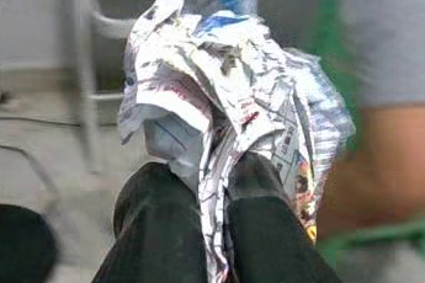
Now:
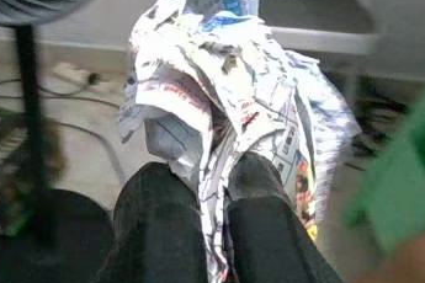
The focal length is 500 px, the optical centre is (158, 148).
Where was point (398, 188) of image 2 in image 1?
hidden
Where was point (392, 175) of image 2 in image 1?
hidden
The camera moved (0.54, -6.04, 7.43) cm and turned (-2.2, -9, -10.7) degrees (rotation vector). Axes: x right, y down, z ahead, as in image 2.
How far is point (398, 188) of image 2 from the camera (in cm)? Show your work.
Same point in image 1: hidden, so can't triangulate
Depth by eye ~ 91.0 cm
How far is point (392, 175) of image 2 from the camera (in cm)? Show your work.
Same point in image 1: hidden, so can't triangulate
Depth by eye ~ 93.2 cm
